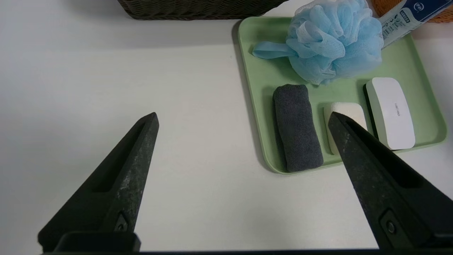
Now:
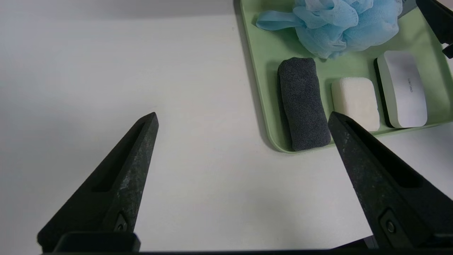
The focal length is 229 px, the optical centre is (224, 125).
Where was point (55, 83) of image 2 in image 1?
[65, 107]
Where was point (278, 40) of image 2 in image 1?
[273, 67]
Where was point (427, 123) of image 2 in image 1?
[416, 145]
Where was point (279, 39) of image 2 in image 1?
[274, 66]
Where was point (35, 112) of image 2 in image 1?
[45, 134]
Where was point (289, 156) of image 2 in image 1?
[284, 177]
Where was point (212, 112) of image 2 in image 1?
[211, 135]
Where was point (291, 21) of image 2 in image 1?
[284, 51]
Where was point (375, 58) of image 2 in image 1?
[364, 84]
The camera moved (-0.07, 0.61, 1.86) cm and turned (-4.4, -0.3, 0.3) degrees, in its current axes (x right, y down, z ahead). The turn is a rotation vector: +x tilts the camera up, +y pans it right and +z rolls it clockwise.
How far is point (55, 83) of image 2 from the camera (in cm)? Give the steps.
Match in image 1: (65, 107)
Lens distortion: small
Corrected for the turn = (65, 107) rotated by (4.4, 0.3, -0.3) degrees = (65, 90)
Disparity in x = 65 - 55 = 10 px
Pixels from centre = 65 - 224 = -159 px
Depth = (focal length · move right - pixels from centre · move ahead) / disparity = (229 · (-0.07) - (-159) · 1.86) / 10 = (-16.03 - (-295.74)) / 10 = 279.71 / 10 = 28.0 cm
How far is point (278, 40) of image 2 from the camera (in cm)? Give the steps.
Match in image 1: (273, 67)
Lens distortion: small
Corrected for the turn = (273, 67) rotated by (4.4, 0.3, -0.3) degrees = (275, 48)
Disparity in y = 48 - 40 = 8 px, too small to triangulate
Estimated depth ≈ 35.7 cm
